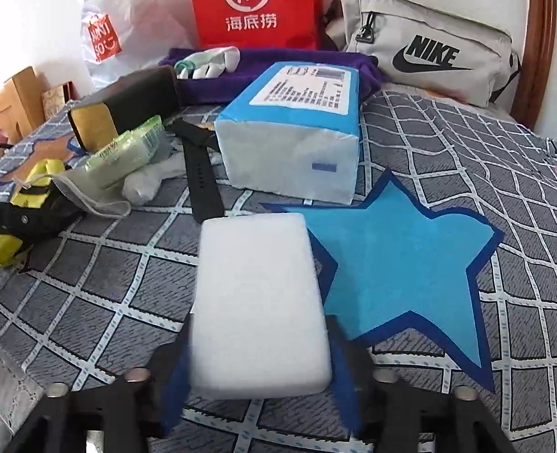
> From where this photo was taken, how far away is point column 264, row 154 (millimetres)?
176 millimetres.
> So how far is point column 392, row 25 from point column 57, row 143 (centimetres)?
55.3 centimetres.
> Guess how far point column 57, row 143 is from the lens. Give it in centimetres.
30.6 centimetres.
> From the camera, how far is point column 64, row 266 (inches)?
6.0 inches.
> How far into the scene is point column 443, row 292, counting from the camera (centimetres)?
12.8 centimetres.
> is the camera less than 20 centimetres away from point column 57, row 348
Yes.
